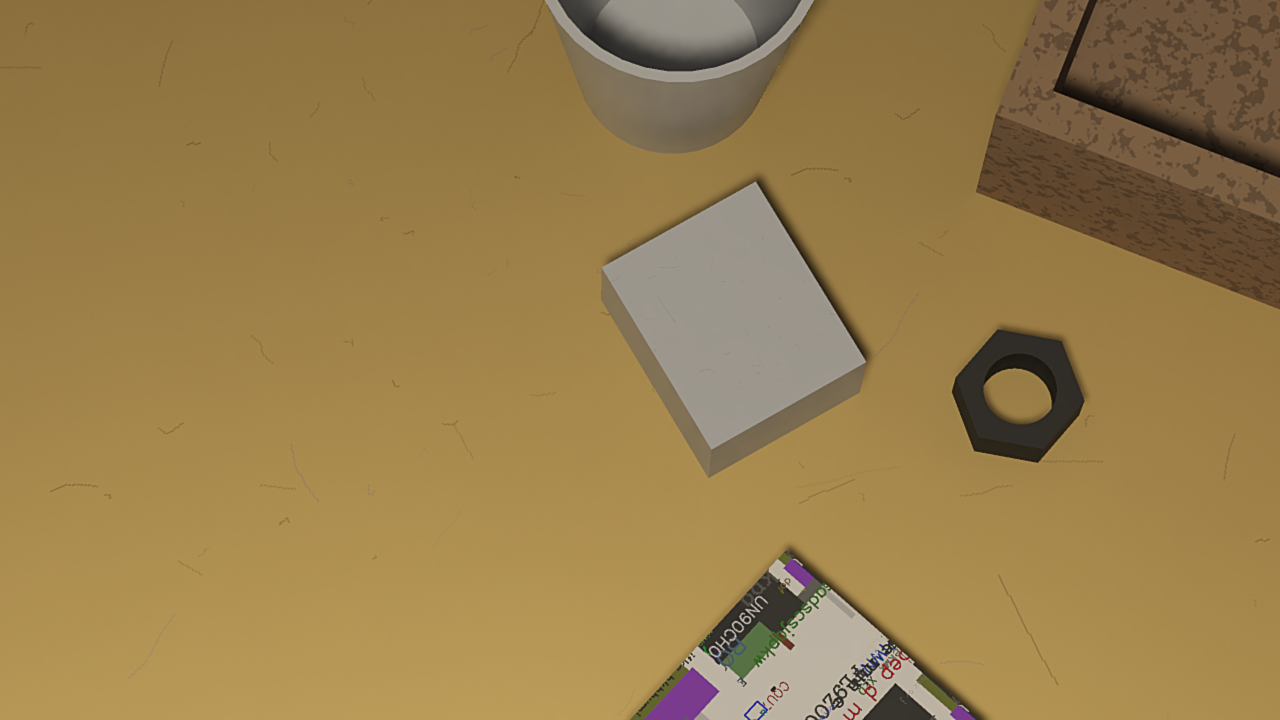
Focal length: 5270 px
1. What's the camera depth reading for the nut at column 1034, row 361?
5 feet.
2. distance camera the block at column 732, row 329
5 feet.
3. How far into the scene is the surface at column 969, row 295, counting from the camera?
5 feet.
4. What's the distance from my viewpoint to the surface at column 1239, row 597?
5 feet.
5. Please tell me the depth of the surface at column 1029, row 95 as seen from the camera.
5 feet.
